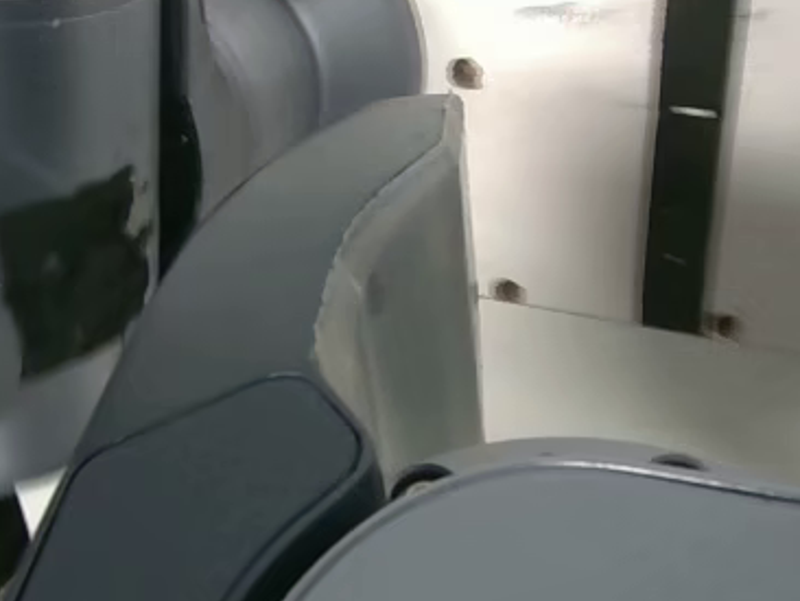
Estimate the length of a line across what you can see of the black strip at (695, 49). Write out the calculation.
Actual size ≈ 1.9 cm
Opposite edges: (663, 47), (739, 52)
Size in the image = √((739 - 663)² + (52 - 47)²) = 76 px
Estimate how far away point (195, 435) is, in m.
0.071
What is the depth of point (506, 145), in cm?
24.5
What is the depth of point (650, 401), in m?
0.265
